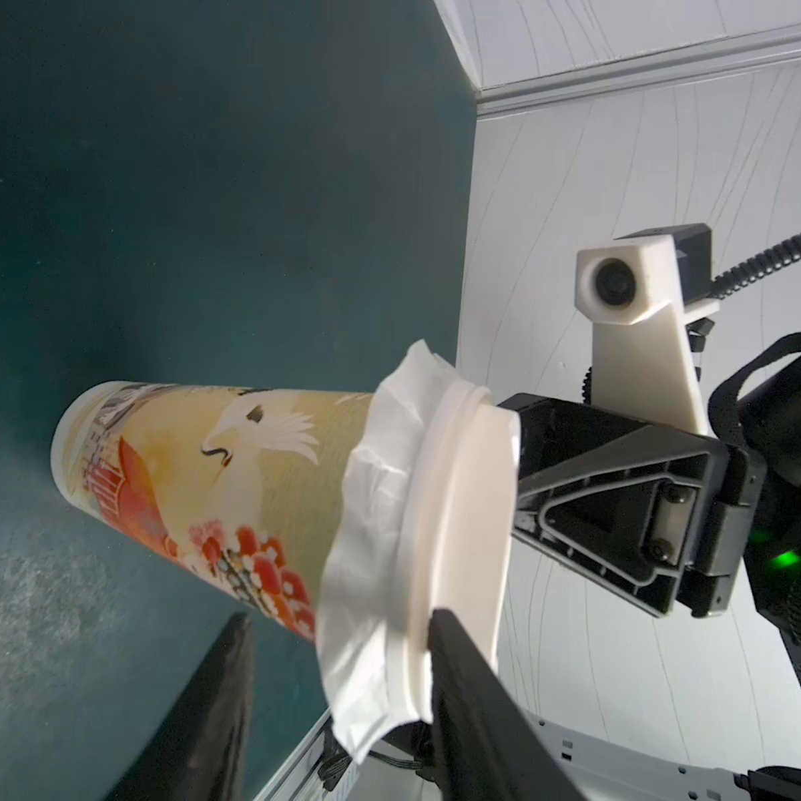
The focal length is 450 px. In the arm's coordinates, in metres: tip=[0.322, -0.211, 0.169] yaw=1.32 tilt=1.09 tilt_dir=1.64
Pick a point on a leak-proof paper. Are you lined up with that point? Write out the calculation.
Leak-proof paper: at (360, 555)
Where the gripper would land if lowered straight down: (343, 645)
Offset right in the picture: about 0.007 m
Offset up in the picture: about 0.016 m
Picture right, in the arm's axes = (cos(yaw), sin(yaw)) = (cos(1.32), sin(1.32)) = (0.248, 0.969)
Picture up, in the arm's axes = (-sin(yaw), cos(yaw)) = (-0.969, 0.248)
Move = offset right * picture right + offset up * picture up = 0.007 * (0.248, 0.969) + 0.016 * (-0.969, 0.248) = (-0.014, 0.011) m
Target = tip + move = (0.322, -0.211) + (-0.014, 0.011) = (0.308, -0.200) m
Length of the move = sqrt((-0.014)^2 + 0.011^2) = 0.018 m
Lined up (within 0.02 m)? 0.018 < 0.02, so yes
